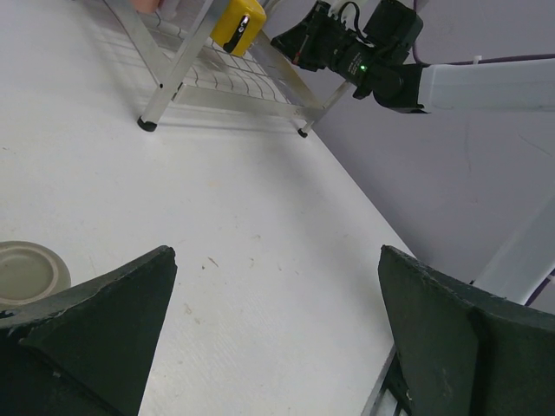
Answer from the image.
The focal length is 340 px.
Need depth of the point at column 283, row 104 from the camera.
I'd estimate 58.7cm.
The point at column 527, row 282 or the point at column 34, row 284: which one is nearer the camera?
The point at column 34, row 284 is nearer.
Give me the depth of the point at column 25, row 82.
Looks like 35.6cm.
